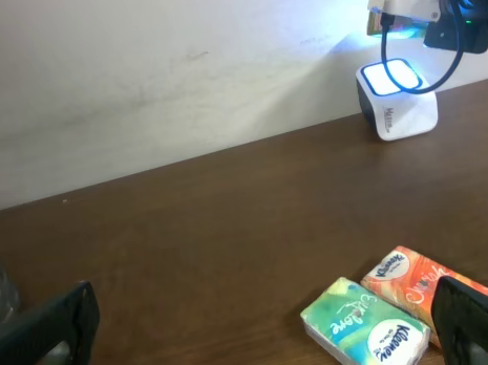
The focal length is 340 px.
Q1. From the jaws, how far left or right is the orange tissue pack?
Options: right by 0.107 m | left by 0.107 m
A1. right by 0.107 m

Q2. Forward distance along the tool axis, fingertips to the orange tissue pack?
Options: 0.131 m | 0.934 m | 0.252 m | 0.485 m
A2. 0.131 m

